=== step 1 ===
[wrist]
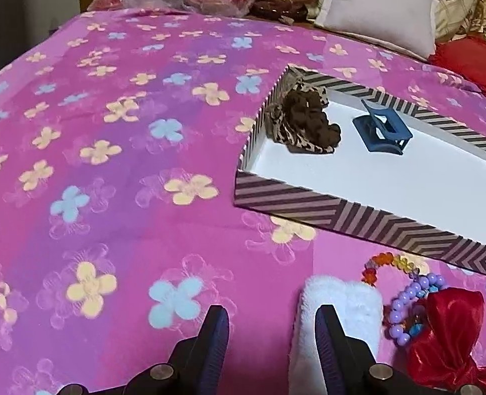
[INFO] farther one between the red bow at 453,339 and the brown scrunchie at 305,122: brown scrunchie
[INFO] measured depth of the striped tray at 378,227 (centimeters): 21.5
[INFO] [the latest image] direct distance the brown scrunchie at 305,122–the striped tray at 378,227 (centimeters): 13.7
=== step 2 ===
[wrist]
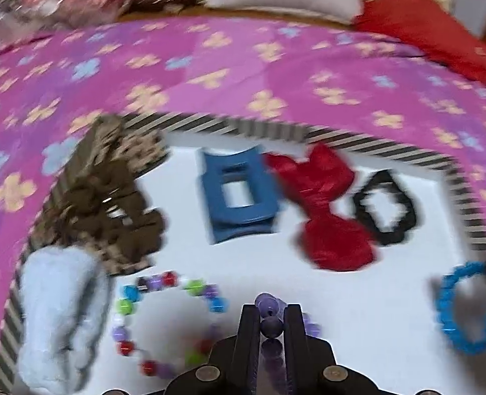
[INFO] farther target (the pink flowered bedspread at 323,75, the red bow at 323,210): pink flowered bedspread
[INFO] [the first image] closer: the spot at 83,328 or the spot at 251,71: spot at 83,328
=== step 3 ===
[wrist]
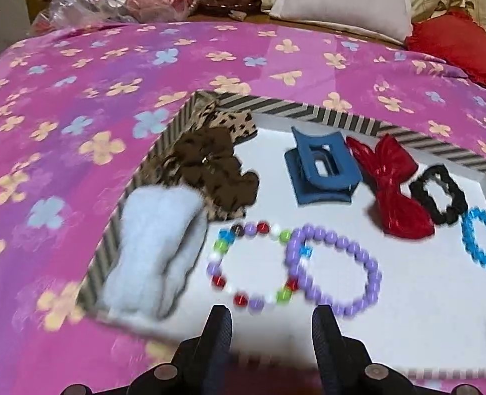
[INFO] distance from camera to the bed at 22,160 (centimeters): 28.0
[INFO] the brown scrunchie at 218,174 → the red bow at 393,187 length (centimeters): 13.8
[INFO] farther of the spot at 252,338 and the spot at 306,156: spot at 306,156
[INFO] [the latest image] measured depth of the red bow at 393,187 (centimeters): 22.8
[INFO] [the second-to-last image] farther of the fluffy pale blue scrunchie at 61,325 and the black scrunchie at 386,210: black scrunchie
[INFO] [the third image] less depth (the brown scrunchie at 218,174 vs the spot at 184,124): brown scrunchie at 218,174
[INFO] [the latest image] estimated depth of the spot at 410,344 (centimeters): 16.3
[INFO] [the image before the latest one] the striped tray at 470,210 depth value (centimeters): 21.0
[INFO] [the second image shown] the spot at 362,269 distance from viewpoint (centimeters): 20.1
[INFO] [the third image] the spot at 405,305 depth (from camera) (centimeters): 18.2
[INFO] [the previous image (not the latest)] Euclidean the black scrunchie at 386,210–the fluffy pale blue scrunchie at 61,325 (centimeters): 24.7
